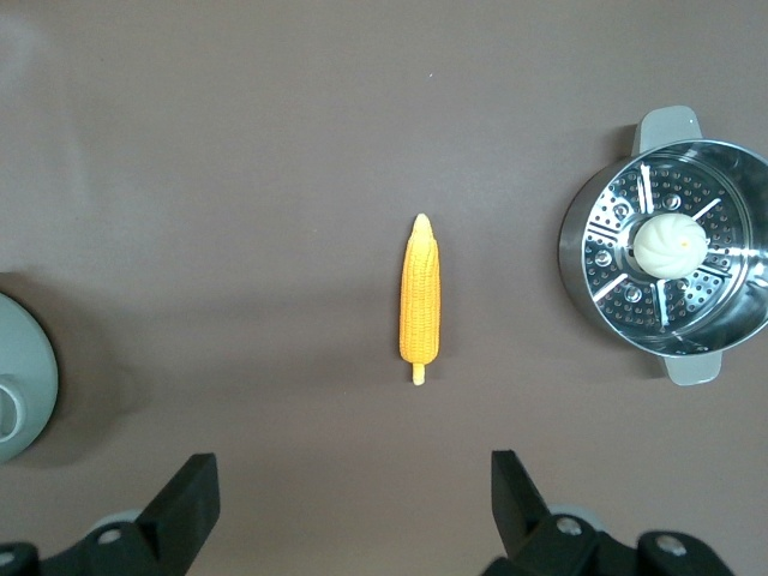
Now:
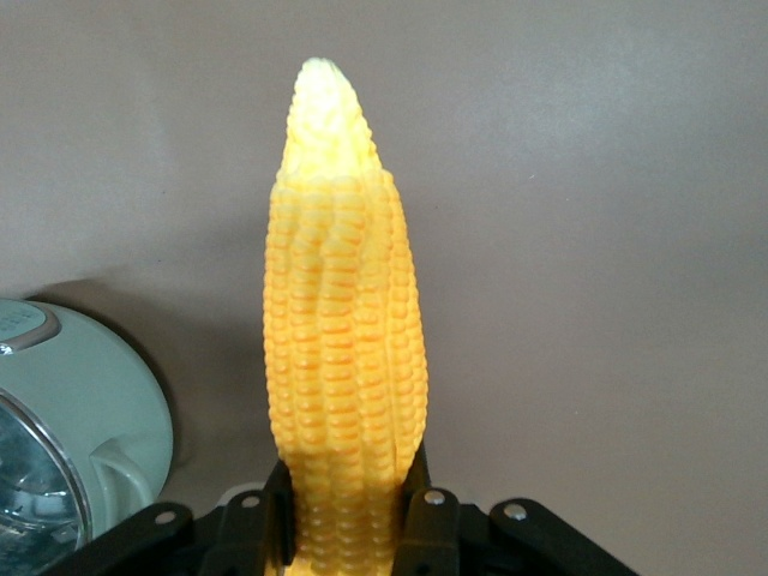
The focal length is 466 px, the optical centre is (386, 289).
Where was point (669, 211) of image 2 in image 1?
[400, 261]
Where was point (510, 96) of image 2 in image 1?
[303, 181]
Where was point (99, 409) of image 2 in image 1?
[0, 354]
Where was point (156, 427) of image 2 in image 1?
[43, 378]
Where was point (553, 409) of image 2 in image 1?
[330, 391]
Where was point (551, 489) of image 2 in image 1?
[329, 452]
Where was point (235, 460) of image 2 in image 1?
[104, 416]
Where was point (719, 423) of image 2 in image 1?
[441, 408]
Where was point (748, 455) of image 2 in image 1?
[460, 433]
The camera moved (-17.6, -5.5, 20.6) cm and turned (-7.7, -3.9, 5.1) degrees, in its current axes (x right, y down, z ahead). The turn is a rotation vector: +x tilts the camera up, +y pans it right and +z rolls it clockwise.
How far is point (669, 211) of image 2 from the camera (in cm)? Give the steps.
In image 1: (400, 261)
Lens distortion: small
Without the rotation = (400, 261) rotated by (7.7, 3.9, -5.1) degrees = (427, 194)
Parallax in x = 427 - 669 = -242 px
Pixels from centre = 427 - 386 = 41 px
Depth = (focal length * move right - pixels from centre * move ahead) / parallax = (466 * (-17.6) - 41 * 20.6) / (-242) = (-8201.6 - 844.6) / (-242) = -9046.2 / (-242) = 37.4 cm
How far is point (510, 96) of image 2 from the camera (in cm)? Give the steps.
In image 1: (303, 181)
Lens distortion: small
Without the rotation = (303, 181) rotated by (7.7, 3.9, -5.1) degrees = (320, 121)
Parallax in x = 320 - 510 = -190 px
Pixels from centre = 320 - 386 = -66 px
Depth = (focal length * move right - pixels from centre * move ahead) / parallax = (466 * (-17.6) - (-66) * 20.6) / (-190) = (-8201.6 - (-1359.6)) / (-190) = -6842 / (-190) = 36.0 cm
